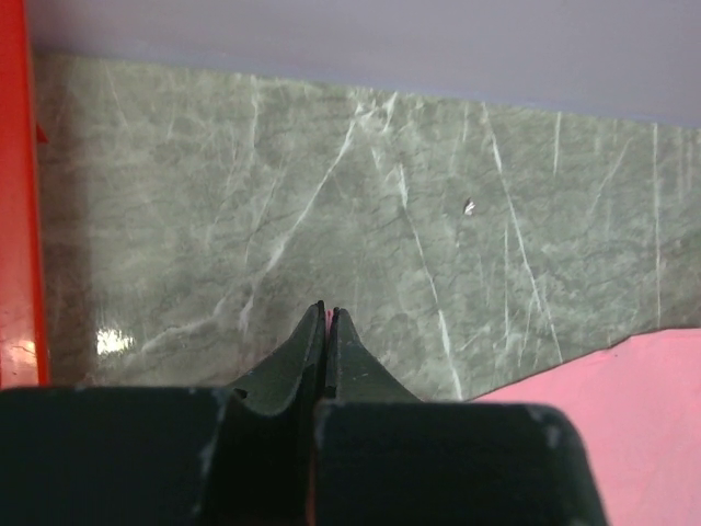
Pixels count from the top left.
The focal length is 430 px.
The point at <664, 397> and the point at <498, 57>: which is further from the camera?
the point at <664, 397>
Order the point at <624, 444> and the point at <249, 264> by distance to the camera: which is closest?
the point at <249, 264>
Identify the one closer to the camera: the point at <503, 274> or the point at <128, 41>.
the point at <128, 41>
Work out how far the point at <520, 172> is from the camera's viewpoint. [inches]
14.3 in
